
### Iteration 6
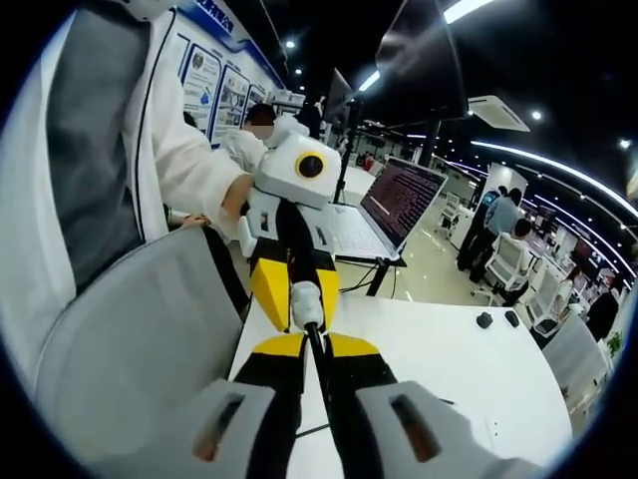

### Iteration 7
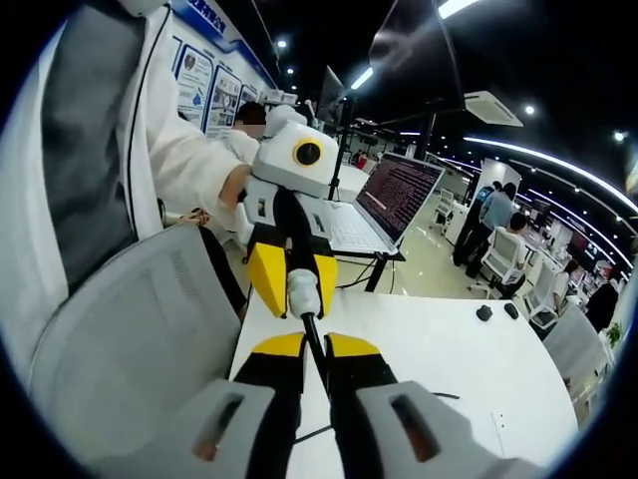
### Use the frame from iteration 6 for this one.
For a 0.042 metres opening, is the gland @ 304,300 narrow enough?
yes

